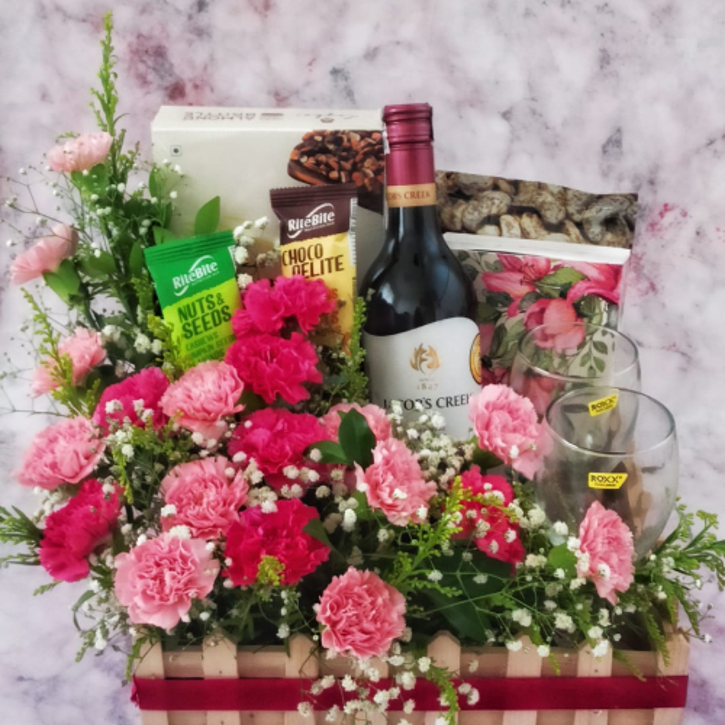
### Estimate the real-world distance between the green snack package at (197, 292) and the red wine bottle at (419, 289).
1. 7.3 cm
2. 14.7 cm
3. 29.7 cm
2

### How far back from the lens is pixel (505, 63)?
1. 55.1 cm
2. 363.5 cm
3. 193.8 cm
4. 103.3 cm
4

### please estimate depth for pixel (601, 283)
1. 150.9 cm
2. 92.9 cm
2

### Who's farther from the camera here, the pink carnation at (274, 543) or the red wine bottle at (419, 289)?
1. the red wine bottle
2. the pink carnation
1

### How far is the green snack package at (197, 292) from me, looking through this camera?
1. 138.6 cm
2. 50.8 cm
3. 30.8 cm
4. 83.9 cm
4

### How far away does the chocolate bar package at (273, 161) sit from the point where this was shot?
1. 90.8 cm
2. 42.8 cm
1

